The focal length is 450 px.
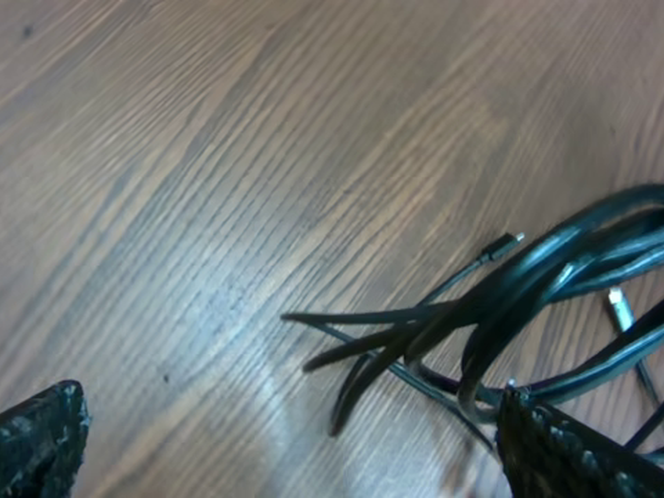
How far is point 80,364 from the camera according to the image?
24.8cm

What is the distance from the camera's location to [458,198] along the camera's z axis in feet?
1.11

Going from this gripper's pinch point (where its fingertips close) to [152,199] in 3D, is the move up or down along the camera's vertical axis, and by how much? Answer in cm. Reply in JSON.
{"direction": "up", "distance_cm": 6.6}

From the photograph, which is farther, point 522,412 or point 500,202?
point 500,202

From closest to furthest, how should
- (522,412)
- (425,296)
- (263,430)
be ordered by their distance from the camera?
(522,412)
(263,430)
(425,296)

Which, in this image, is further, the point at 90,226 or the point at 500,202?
the point at 500,202

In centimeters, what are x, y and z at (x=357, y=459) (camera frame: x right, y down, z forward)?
(1.5, 12.5, 26.6)

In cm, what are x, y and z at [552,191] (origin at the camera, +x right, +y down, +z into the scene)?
(16.9, -4.4, 35.8)

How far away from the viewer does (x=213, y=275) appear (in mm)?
281

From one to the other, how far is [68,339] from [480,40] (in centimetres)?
38.9

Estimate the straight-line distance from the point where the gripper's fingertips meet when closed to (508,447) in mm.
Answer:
45

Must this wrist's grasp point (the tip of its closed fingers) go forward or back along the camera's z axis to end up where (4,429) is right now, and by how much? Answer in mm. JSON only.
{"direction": "back", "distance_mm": 29}

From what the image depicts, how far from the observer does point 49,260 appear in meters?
0.26

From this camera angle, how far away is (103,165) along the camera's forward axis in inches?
11.30

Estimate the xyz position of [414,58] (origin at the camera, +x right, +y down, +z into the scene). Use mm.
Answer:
(66, -155, 371)

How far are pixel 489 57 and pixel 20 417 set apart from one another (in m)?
0.41

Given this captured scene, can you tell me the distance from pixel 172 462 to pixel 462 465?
0.17 metres

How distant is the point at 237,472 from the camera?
0.25 meters

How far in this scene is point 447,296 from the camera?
0.31 meters

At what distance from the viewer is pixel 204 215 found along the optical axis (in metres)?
0.29

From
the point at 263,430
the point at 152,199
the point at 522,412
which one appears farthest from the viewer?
the point at 152,199

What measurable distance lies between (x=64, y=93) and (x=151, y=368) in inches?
7.83

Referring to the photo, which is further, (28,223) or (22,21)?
(22,21)

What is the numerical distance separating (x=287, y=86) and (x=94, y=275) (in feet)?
0.63

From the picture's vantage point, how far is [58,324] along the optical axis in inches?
9.92

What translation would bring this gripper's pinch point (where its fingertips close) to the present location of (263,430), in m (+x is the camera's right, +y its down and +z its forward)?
(-0.032, 0.072, 0.165)

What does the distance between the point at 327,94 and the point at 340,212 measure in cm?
9.6
